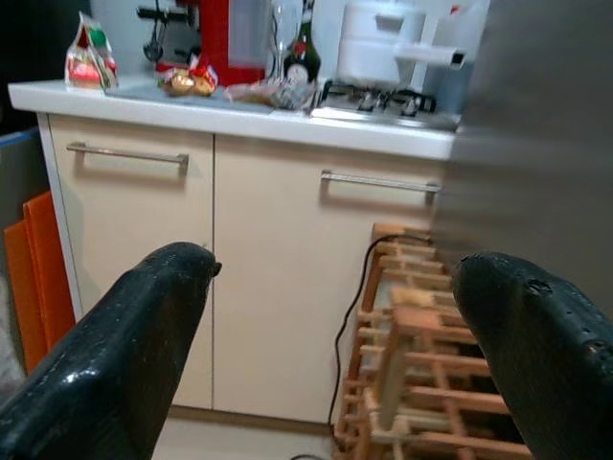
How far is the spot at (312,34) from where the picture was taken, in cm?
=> About 107.3cm.
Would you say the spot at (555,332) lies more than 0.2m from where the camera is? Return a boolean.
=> False
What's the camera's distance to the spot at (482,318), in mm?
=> About 92mm.
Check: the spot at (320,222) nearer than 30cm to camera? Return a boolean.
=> False
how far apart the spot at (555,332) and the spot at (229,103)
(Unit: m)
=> About 0.685m.
